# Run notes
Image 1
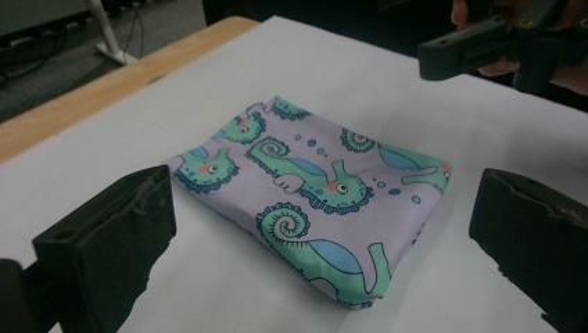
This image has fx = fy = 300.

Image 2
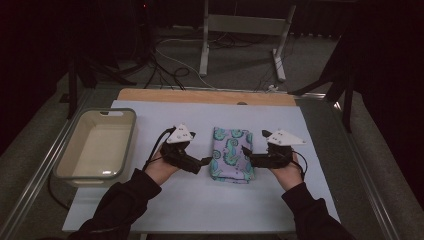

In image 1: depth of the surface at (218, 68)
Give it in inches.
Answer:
16
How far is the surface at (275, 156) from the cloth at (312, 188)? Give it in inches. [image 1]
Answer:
2
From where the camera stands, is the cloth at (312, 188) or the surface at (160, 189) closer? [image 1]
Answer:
surface at (160, 189)
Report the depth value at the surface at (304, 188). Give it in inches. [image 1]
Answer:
9
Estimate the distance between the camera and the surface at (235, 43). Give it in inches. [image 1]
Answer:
19
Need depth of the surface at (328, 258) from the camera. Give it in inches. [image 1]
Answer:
8
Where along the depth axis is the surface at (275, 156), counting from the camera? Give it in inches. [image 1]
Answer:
11
